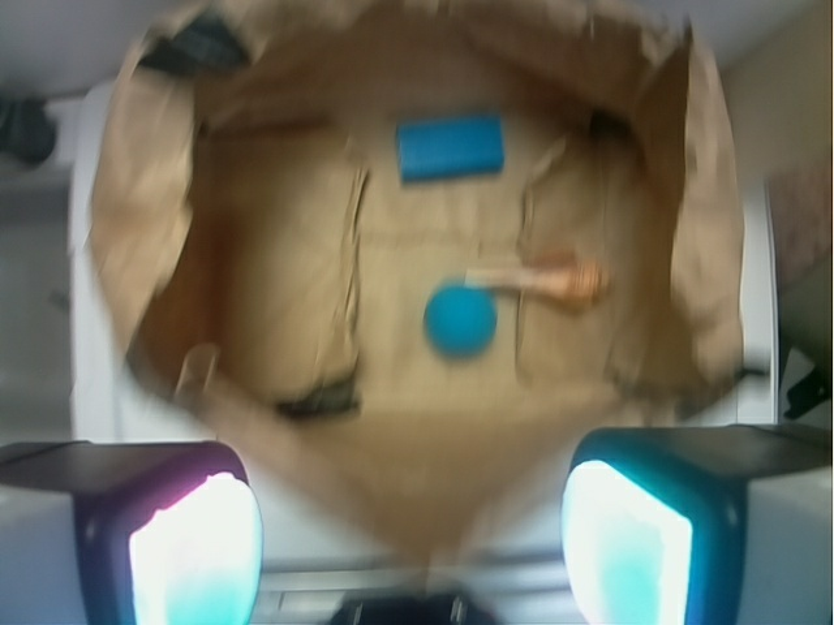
[request] What's the blue ball's width?
[reply] approx. 38 mm
